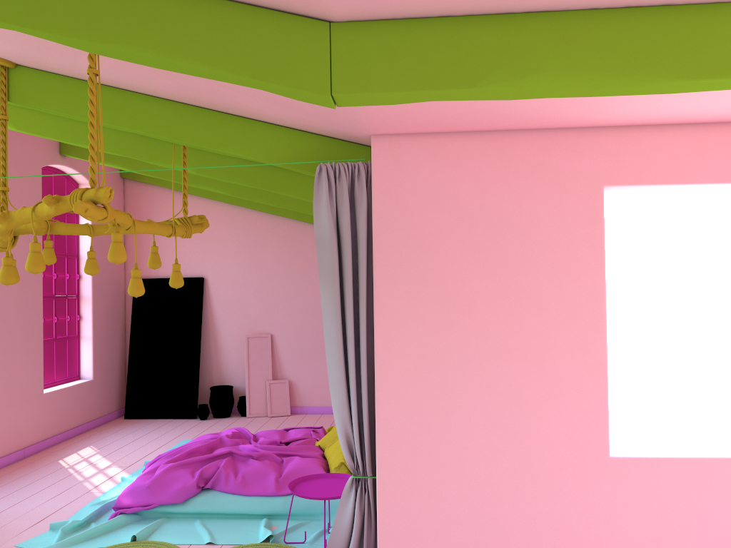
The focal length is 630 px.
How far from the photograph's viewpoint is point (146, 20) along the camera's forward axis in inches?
92.3

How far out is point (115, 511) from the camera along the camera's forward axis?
5586 mm

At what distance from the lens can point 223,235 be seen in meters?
10.2

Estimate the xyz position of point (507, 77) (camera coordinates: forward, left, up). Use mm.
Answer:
(2232, -502, 719)

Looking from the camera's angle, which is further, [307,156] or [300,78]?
[307,156]

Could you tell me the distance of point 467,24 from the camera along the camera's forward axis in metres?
2.24

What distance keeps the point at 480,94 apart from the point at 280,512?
4250 millimetres

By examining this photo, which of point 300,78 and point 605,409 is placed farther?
point 605,409

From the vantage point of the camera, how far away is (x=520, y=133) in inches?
153

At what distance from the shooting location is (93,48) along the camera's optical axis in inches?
95.6

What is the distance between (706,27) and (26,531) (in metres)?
5.82

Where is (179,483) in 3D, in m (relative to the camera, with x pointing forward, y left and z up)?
(5.54, 1.63, -1.77)

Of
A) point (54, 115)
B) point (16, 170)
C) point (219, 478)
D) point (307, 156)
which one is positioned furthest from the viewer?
point (16, 170)

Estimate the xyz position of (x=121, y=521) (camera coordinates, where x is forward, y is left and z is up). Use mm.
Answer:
(5333, 2060, -2028)

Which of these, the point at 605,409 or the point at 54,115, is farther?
the point at 54,115

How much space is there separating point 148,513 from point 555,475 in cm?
358

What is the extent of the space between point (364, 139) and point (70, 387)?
256 inches

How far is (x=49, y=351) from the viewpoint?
8570 millimetres

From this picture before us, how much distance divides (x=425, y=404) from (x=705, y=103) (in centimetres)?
231

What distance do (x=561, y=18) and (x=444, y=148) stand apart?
1.73 metres

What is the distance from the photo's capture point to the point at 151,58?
7.78ft

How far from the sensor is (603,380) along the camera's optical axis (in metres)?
3.84

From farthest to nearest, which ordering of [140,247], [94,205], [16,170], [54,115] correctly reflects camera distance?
[140,247], [16,170], [54,115], [94,205]
